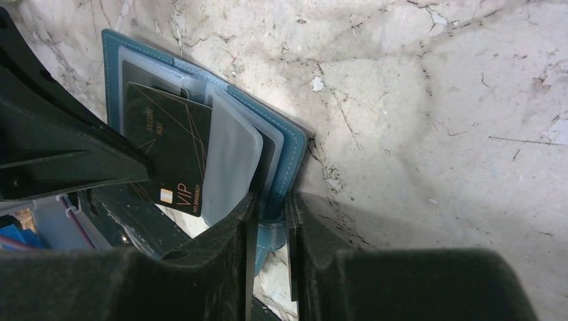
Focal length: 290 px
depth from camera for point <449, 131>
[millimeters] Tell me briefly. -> Depth: 99 mm.
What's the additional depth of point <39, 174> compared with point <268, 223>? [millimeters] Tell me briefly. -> Point <39, 174> sits 23 mm further back.
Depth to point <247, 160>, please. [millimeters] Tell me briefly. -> Its depth is about 145 mm.
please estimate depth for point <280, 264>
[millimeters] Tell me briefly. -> Roughly 175 mm from the viewpoint.
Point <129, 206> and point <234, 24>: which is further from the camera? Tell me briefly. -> Farther: point <129, 206>
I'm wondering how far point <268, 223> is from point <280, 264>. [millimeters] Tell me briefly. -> roughly 39 mm
